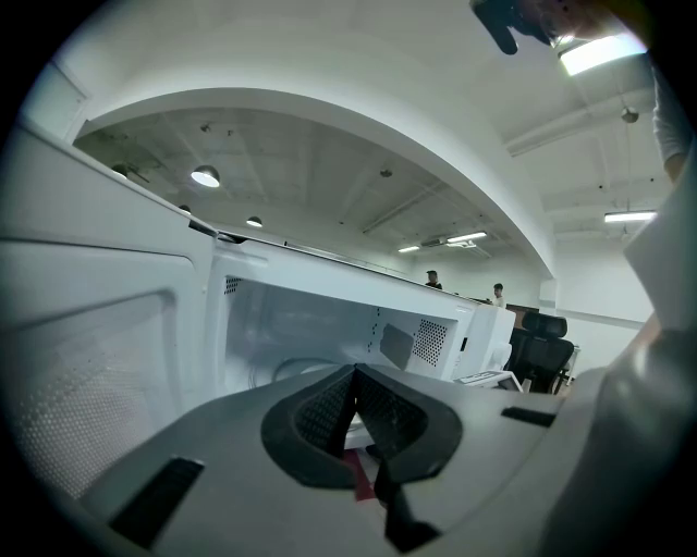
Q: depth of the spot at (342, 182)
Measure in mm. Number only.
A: 3582
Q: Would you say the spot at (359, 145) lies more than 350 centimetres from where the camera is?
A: No.
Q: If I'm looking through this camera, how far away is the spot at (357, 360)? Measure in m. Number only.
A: 0.409
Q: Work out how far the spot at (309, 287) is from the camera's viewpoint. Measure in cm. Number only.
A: 13.5
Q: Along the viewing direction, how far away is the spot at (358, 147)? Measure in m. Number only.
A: 2.433
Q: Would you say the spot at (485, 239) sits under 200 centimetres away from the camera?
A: No.
